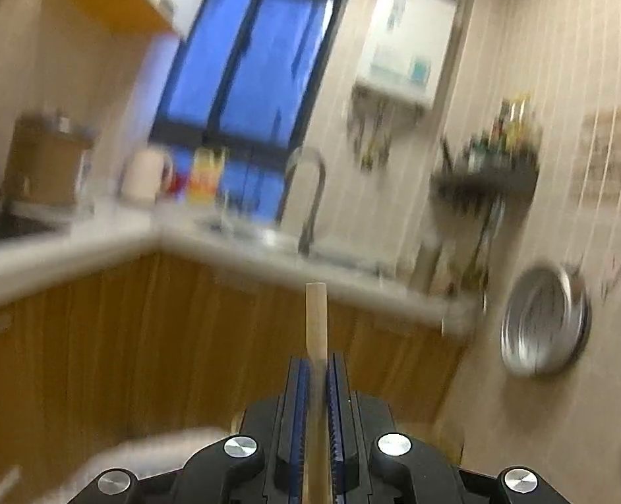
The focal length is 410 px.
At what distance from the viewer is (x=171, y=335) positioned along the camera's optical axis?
1.213 meters

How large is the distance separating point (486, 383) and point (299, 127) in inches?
50.54

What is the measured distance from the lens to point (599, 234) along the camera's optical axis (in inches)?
28.48

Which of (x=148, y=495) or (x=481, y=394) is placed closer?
(x=148, y=495)

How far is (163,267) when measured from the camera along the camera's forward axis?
3.872ft

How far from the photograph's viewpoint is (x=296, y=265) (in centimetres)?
121.6

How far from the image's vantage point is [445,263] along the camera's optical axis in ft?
4.553

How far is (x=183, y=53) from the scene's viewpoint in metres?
1.724

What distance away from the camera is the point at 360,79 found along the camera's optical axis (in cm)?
153.0

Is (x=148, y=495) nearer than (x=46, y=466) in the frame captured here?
Yes

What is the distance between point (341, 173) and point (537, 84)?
0.889 m

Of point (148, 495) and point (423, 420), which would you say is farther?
point (423, 420)

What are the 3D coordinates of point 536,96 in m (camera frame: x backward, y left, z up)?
(-1.122, -0.742, 0.523)

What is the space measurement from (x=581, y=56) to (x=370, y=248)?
3.784 ft

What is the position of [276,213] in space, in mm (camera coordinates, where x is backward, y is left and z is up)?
(-1786, 150, 172)

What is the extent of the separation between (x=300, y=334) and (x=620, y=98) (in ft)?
3.607

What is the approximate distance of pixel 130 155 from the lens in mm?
1526

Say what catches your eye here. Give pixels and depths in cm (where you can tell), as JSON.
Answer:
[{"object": "sink faucet", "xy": [310, 199], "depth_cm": 172.7}, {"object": "wooden chopstick", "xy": [316, 319]}, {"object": "hanging metal bowl", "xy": [544, 319], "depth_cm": 84.7}]
